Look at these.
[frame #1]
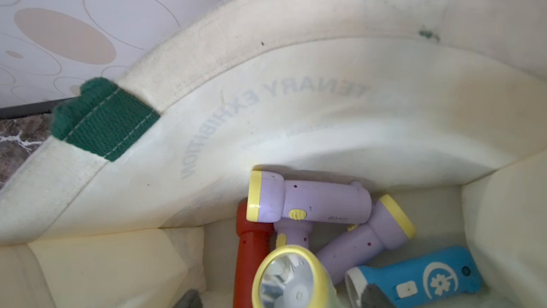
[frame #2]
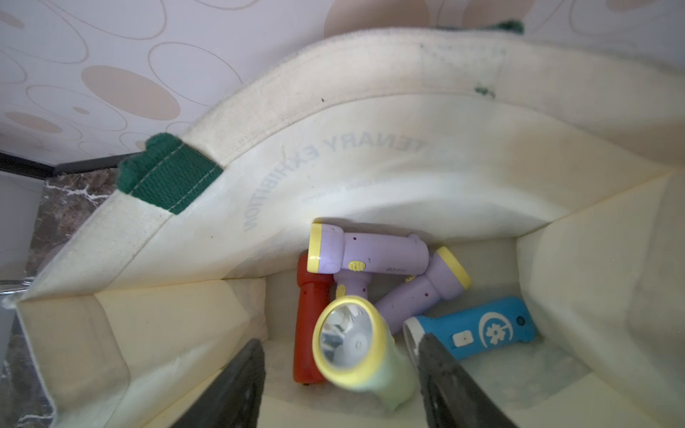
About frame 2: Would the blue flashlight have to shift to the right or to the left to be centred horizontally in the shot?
Left

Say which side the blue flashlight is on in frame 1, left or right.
Right

